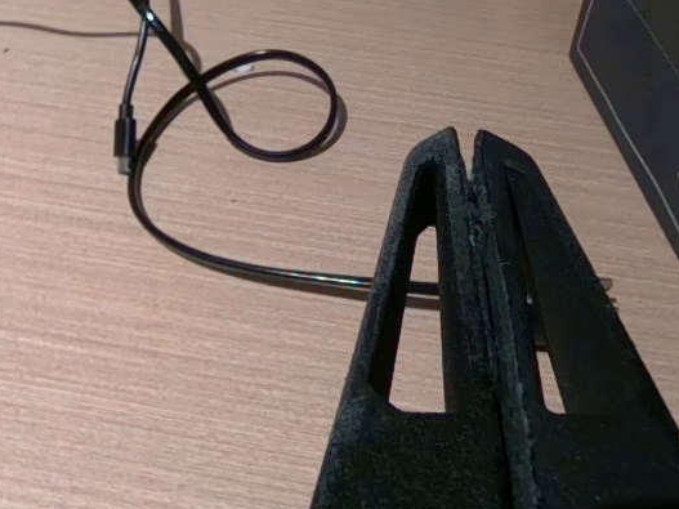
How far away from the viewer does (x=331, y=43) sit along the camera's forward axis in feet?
1.357

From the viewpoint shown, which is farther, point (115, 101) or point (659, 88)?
point (115, 101)

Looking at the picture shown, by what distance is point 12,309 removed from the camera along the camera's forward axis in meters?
0.300

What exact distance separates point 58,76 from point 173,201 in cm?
10.4

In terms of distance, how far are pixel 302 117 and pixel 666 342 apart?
7.09 inches

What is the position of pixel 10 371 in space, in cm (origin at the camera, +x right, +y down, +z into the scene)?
(-10.6, 3.8, 28.4)

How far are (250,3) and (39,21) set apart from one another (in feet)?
0.345

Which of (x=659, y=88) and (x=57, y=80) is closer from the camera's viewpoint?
(x=659, y=88)

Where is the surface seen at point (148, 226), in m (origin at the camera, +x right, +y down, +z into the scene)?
(-0.072, -0.011, 0.327)

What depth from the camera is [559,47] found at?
1.359 feet

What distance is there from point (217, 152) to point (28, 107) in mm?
90

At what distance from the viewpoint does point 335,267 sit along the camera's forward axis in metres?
0.315

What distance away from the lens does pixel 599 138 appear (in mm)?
368

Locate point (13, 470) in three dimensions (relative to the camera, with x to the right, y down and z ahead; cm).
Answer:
(-9.6, 6.4, 26.0)

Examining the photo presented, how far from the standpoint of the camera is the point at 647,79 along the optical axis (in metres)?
0.328

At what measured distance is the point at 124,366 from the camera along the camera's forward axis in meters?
0.284

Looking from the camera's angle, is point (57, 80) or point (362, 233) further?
point (57, 80)

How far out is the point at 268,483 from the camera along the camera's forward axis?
25.8cm

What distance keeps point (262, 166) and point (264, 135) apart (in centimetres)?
2.0

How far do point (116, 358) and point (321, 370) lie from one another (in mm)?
68

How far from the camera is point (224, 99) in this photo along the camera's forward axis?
38.1 centimetres
